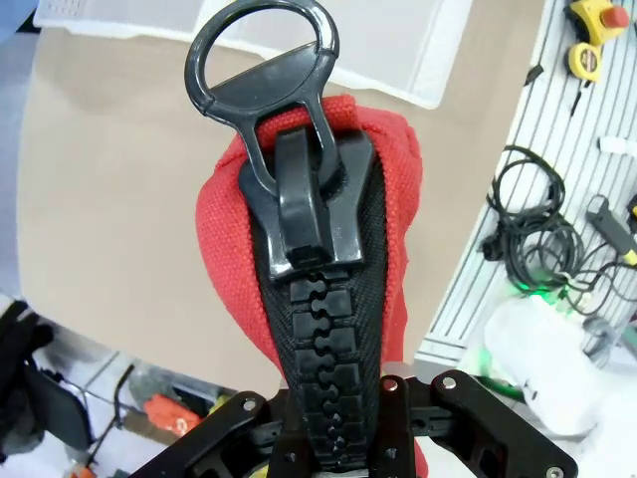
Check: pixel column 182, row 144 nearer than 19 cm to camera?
No.

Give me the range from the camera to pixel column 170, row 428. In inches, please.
Along the camera's viewing axis, pixel column 170, row 428 is 57.7 in out.

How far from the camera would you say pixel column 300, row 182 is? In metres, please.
Pixel column 300, row 182 has a depth from the camera of 0.074 m.

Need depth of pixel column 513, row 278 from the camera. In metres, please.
Measured from the camera, pixel column 513, row 278 is 0.536 m away.

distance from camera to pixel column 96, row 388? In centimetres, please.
The distance from the camera to pixel column 96, row 388 is 164.2 cm.

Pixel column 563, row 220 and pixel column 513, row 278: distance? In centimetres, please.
The 3D distance between pixel column 563, row 220 and pixel column 513, row 278 comes to 13.3 cm.

